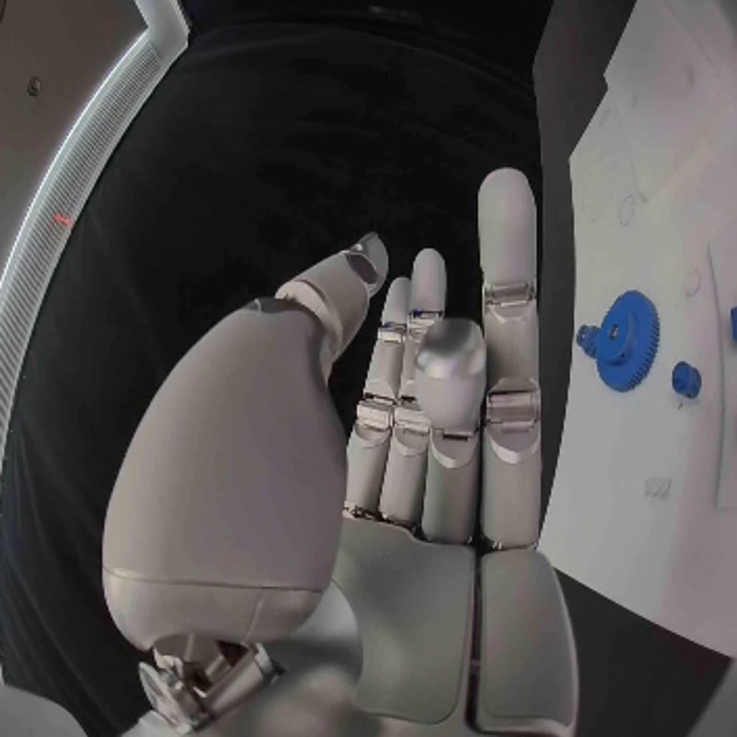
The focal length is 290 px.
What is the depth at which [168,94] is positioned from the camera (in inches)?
32.99

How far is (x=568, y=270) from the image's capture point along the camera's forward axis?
0.291 m

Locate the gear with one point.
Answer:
(621, 347)

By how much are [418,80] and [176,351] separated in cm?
91.9

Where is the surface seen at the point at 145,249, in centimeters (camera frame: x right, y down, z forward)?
(-67.3, -29.1, 65.2)

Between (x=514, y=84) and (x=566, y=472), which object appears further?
(x=514, y=84)

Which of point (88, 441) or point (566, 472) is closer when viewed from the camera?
point (566, 472)

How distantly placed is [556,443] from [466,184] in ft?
1.733

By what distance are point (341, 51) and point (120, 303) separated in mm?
1002

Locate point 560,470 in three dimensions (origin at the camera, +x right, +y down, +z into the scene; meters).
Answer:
(0.190, 0.080, 0.240)

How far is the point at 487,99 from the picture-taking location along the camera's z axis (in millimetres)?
644

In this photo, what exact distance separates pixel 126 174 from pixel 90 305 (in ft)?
1.604

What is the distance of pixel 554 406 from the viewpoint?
11.09 inches

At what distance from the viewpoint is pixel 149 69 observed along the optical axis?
0.820 m

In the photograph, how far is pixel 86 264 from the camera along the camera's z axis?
26.97 inches

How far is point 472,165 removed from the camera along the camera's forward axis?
60.5cm

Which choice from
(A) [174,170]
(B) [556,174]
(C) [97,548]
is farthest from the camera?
(A) [174,170]

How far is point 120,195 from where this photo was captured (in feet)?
2.400
